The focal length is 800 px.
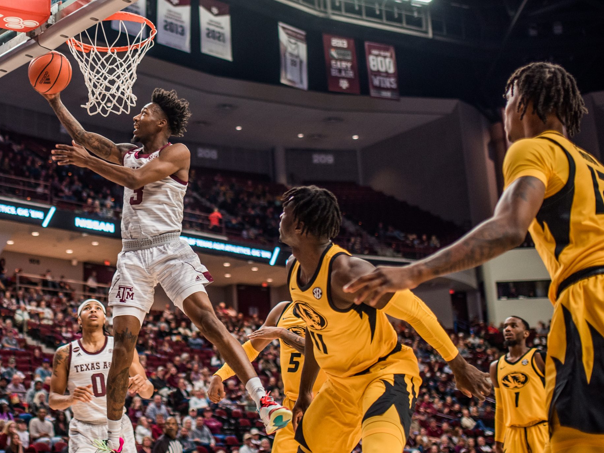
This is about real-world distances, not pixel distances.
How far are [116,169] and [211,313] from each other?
3.92 ft

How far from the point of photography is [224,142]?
3821 cm

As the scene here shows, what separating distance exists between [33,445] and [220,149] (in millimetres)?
26937

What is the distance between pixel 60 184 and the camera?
92.3 feet

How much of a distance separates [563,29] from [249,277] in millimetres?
17521

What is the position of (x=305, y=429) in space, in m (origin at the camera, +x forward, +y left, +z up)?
(5.09, -0.02, -1.28)

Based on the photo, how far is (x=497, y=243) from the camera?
2803 mm

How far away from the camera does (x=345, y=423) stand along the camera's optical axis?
5078 mm

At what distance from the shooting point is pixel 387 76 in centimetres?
3340

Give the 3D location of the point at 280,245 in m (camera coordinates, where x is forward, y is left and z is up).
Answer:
(32.32, 0.87, -0.76)

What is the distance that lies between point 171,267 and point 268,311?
3151cm

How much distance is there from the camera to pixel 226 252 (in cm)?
2924

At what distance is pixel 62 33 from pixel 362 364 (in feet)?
11.1

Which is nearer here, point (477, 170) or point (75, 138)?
point (75, 138)

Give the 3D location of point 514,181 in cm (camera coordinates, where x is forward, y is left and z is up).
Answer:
(299, -79, 17)

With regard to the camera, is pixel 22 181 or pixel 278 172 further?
pixel 278 172

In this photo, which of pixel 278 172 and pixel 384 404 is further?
pixel 278 172

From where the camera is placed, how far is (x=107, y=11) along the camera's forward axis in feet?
19.2

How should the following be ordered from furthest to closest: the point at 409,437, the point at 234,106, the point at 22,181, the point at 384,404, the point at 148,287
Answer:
the point at 234,106 → the point at 22,181 → the point at 409,437 → the point at 148,287 → the point at 384,404

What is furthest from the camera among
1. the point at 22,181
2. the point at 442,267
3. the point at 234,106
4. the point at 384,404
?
the point at 234,106

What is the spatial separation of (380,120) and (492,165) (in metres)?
5.69

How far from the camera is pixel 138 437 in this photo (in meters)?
13.4

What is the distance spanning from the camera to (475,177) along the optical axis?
36922 mm
